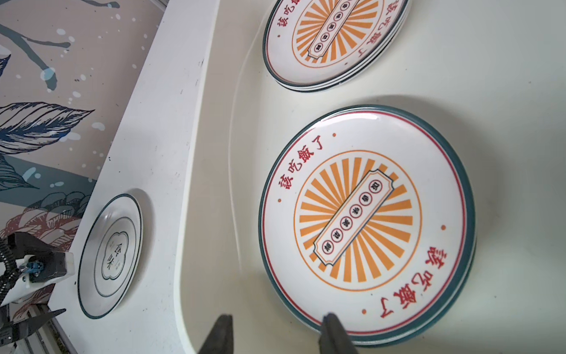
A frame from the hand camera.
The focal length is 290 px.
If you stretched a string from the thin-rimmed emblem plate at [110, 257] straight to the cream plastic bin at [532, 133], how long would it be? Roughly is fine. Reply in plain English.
In the real scene, the thin-rimmed emblem plate at [110, 257] and the cream plastic bin at [532, 133] are separated by 56cm, point to point.
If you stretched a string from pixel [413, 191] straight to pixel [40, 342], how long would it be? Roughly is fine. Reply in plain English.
In the real scene, pixel [413, 191] and pixel [40, 342] are separated by 70cm, point to point.
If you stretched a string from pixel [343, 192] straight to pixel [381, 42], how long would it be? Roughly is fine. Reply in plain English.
In the real scene, pixel [343, 192] and pixel [381, 42] are separated by 13cm, point to point.
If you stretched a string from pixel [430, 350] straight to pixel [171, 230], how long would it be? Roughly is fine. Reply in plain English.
In the real scene, pixel [430, 350] and pixel [171, 230] are separated by 34cm, point to point.
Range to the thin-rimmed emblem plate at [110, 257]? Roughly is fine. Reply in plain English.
The estimated depth of the thin-rimmed emblem plate at [110, 257] from the camera is 48cm.
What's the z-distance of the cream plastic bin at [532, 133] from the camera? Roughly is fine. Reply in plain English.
The distance between the lens and the cream plastic bin at [532, 133] is 21cm.
